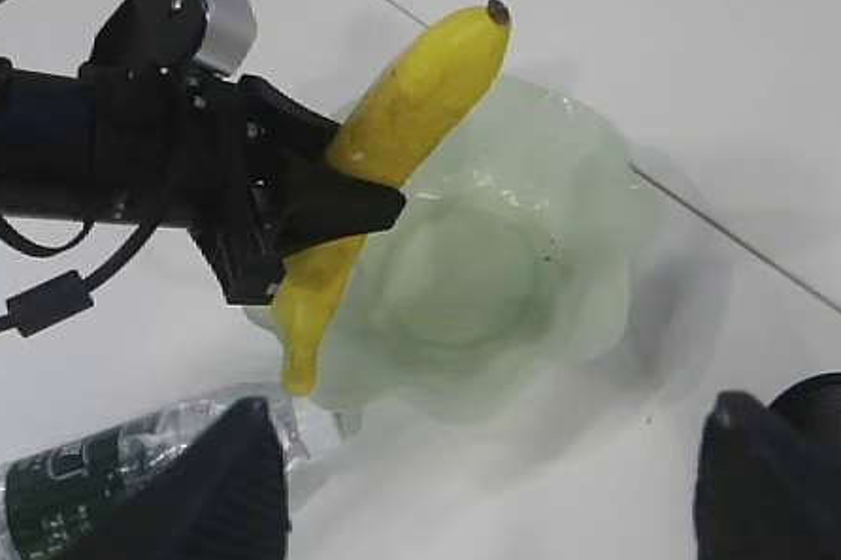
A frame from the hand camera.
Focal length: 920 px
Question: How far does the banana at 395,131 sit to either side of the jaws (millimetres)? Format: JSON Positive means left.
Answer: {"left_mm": 30}

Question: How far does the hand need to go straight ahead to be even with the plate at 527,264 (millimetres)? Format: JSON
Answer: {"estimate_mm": 376}

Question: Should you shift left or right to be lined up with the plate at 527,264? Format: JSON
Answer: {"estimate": "right"}

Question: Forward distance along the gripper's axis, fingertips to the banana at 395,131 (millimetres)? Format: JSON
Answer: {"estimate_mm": 243}

